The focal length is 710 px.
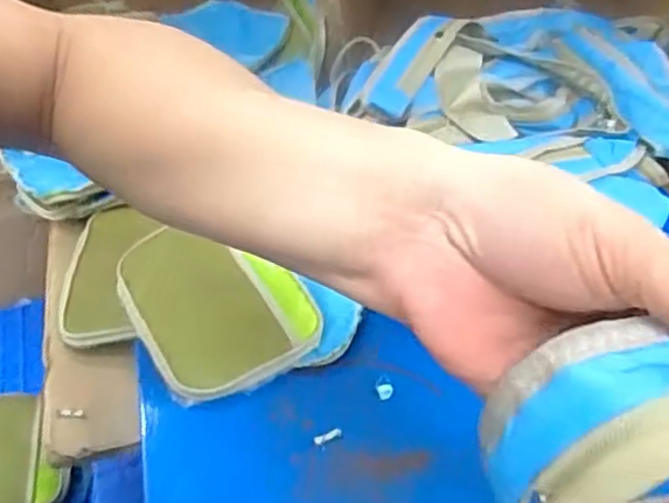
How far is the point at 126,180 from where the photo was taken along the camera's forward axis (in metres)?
0.333

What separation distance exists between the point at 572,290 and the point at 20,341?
1040 mm

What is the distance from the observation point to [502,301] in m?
0.233

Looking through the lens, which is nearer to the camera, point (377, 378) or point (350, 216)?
point (350, 216)

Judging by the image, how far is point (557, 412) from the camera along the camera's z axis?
21.5cm

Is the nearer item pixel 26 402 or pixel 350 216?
pixel 350 216

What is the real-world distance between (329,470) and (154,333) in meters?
0.185

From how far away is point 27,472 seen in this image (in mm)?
826

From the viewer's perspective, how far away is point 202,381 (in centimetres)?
55.5

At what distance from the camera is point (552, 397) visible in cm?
21.6

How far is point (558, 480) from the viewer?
0.207 metres

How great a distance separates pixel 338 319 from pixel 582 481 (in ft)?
1.336

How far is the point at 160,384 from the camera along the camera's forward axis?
566mm

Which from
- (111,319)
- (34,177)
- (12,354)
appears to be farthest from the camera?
(12,354)

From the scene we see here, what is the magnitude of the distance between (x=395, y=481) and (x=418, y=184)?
0.306 meters

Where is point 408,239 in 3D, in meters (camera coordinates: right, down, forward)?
(0.024, -0.004, 0.237)

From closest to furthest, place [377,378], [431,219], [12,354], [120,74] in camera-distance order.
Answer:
1. [431,219]
2. [120,74]
3. [377,378]
4. [12,354]

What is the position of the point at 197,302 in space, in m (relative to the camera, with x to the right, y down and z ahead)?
(-0.112, 0.042, 0.585)

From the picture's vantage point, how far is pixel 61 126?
1.104ft

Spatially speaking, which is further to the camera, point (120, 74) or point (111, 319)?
point (111, 319)

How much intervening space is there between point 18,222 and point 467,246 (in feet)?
3.276

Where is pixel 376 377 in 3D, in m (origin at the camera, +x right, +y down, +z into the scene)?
(0.034, 0.101, 0.571)

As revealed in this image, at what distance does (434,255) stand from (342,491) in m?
0.306
